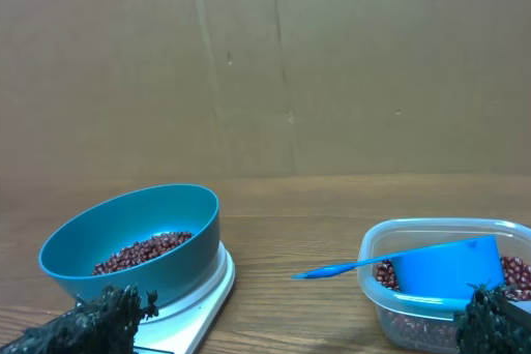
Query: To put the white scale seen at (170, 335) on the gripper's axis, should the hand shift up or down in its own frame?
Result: Down.
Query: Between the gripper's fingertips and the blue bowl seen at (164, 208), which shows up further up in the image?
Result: The blue bowl seen at (164, 208).
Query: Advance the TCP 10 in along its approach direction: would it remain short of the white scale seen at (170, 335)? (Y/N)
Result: N.
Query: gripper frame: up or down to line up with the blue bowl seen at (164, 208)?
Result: Down.
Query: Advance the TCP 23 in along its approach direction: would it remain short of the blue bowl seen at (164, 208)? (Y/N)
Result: N.
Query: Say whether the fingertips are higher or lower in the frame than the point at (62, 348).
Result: Higher.
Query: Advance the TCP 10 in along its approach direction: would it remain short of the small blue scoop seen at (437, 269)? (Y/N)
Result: N.
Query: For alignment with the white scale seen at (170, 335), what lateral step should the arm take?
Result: 122 mm left.
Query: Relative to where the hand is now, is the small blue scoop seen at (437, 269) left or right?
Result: Right.
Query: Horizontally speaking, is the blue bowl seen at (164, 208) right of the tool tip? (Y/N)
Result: N.
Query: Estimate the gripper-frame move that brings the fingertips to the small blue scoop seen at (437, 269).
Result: 96 mm right, then 87 mm down, then 126 mm forward.
